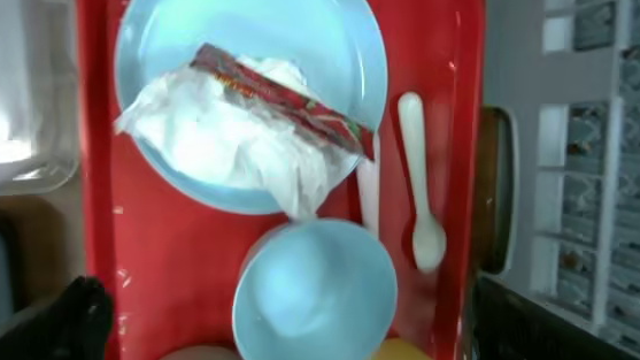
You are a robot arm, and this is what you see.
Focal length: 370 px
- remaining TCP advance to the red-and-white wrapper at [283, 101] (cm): 15.5
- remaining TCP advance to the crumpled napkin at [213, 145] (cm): 14.0
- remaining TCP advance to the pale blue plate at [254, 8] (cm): 21.2
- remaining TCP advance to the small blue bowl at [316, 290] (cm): 15.2
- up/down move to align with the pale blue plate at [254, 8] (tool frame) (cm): up by 5.5
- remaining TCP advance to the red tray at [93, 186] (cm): 13.6
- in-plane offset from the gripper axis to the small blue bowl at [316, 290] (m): right by 0.023 / down by 0.149
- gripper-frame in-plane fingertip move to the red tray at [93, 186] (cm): left by 12.4 / down by 4.5
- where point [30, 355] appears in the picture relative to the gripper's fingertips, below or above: below
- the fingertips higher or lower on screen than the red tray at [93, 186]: lower
